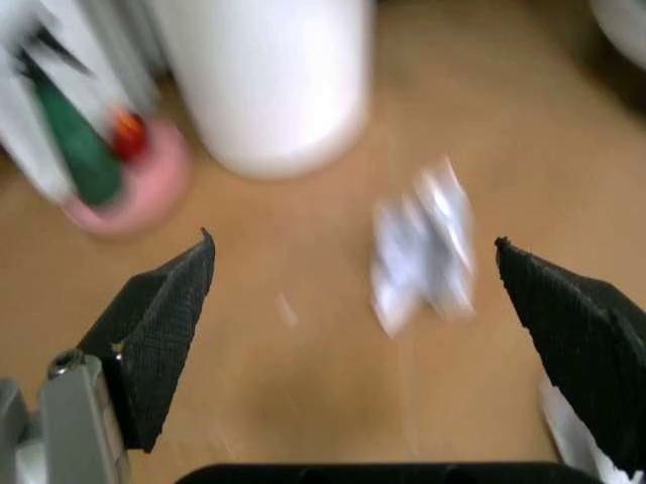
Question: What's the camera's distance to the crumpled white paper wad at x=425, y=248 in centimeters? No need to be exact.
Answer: 37

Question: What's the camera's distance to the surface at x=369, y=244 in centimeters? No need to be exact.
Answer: 46

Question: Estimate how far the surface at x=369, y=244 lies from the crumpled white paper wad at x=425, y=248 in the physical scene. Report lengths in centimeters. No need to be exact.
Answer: 10

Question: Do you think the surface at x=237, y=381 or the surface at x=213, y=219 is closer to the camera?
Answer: surface at x=237, y=381

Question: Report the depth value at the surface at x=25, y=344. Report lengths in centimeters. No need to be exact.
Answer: 46

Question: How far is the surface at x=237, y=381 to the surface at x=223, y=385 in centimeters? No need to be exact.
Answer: 2

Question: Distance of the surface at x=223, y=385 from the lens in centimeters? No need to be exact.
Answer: 39

